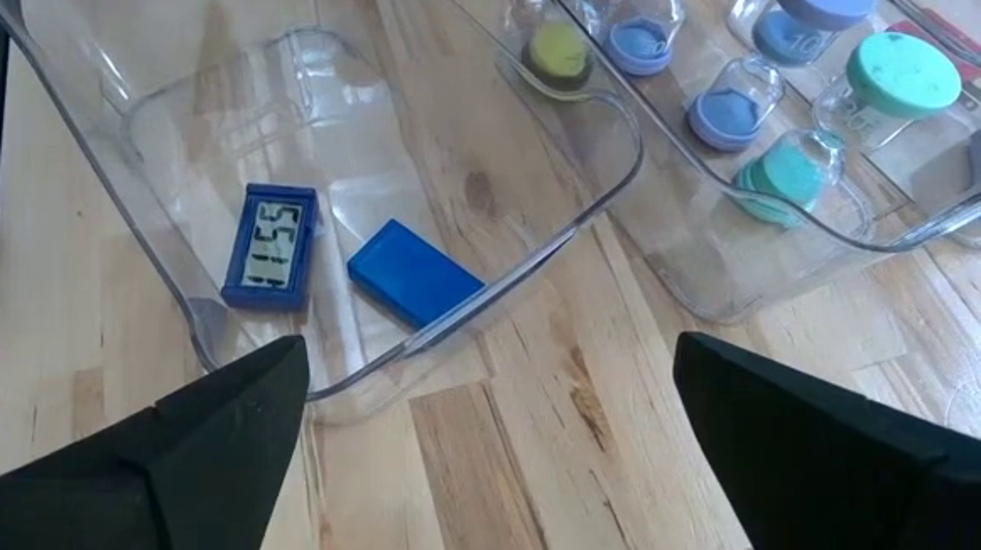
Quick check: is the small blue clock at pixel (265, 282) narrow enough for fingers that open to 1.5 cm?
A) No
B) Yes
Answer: A
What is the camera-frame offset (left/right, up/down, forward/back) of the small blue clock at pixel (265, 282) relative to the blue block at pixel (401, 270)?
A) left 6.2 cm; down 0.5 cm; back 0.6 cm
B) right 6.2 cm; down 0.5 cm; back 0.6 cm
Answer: A
